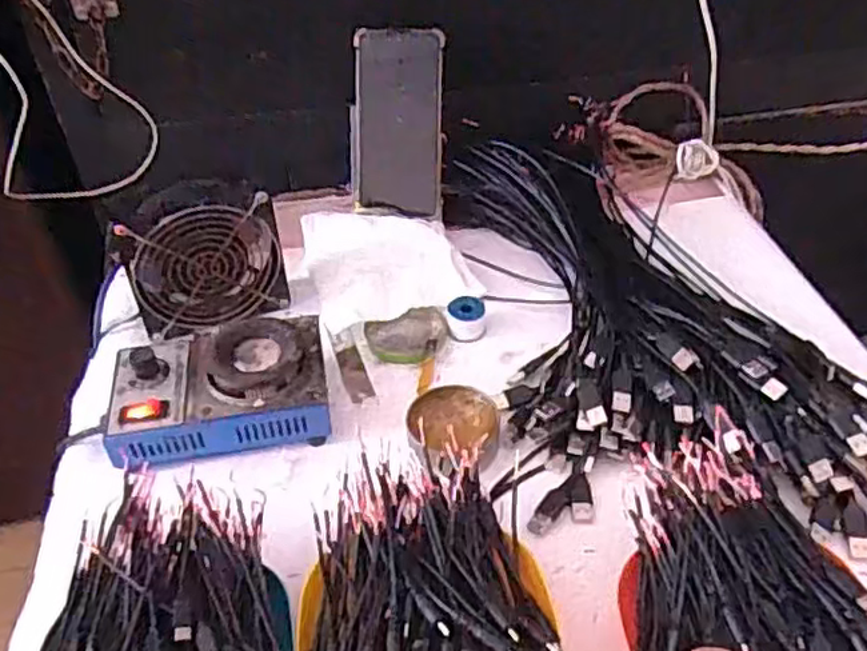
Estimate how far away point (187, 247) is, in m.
0.63
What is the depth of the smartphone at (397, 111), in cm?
73.4
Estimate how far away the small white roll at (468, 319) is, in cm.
65.4
